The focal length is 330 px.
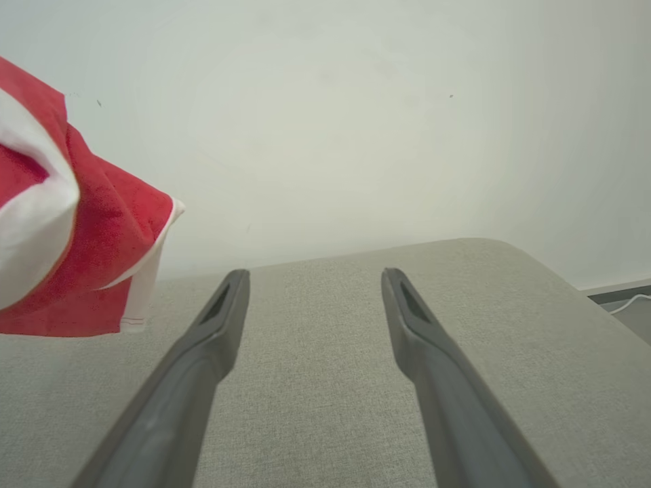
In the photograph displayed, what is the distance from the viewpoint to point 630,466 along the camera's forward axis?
22.7 centimetres

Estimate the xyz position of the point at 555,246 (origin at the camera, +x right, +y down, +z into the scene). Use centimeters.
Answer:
(50.0, 0.5, 71.5)

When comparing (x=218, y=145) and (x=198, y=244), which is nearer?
(x=218, y=145)

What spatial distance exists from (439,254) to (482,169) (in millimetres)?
232

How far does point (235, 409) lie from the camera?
27.3cm

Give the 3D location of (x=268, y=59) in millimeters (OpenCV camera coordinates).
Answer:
(-85, -273, 483)

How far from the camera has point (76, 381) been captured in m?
0.306

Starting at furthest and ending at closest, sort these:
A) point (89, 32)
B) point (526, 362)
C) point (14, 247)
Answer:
point (89, 32) → point (526, 362) → point (14, 247)

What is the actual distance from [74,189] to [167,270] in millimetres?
549

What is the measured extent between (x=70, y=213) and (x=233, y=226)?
19.15 inches

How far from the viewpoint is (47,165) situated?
4.58 inches

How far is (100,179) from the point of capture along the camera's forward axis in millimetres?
137

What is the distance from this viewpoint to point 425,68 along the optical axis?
51.4 centimetres

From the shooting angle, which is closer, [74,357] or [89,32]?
[74,357]

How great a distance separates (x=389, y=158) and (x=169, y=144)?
0.362 meters

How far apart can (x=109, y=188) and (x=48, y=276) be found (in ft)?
0.138

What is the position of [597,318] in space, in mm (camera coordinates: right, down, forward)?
(300, 83, 357)

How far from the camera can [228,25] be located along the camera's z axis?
0.458 metres

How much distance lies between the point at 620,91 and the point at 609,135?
3.14 inches

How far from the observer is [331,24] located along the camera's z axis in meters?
0.472

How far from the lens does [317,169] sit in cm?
56.9

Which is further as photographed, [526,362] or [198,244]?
[198,244]

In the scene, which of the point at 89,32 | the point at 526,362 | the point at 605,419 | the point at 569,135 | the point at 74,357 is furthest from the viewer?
the point at 569,135
